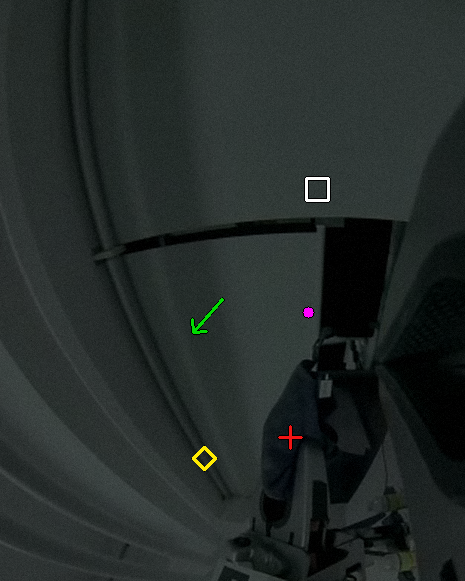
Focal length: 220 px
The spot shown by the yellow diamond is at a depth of 39.1 in.
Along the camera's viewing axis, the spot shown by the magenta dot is 23.4 in out.
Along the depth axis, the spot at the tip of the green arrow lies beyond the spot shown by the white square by 9.1 in.
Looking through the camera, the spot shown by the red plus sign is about 6.6 in away.
